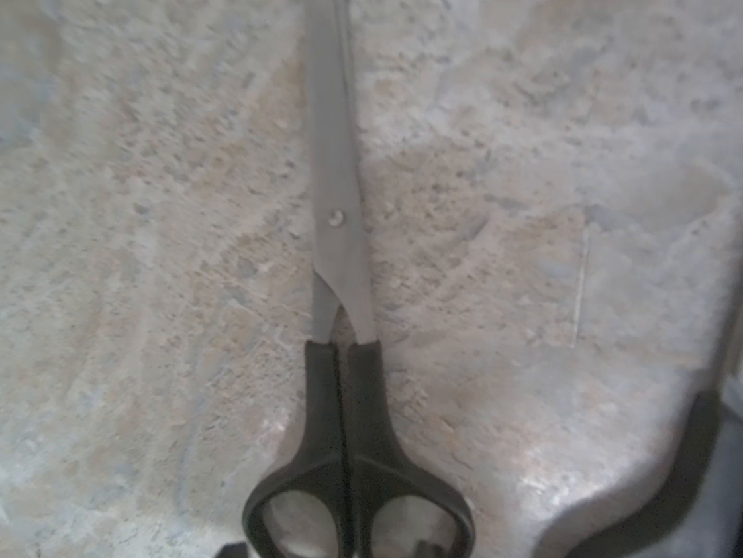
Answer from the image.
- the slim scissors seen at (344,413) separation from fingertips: 28 millimetres.
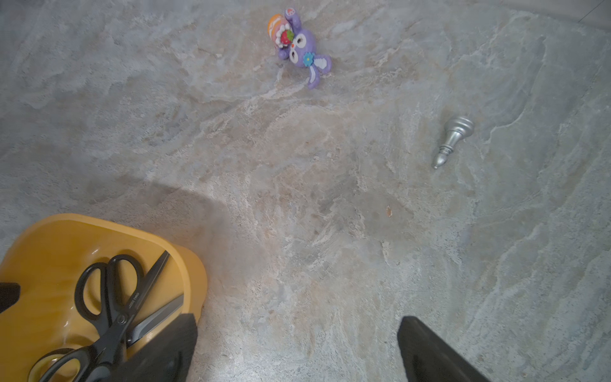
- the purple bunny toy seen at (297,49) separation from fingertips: 275 millimetres.
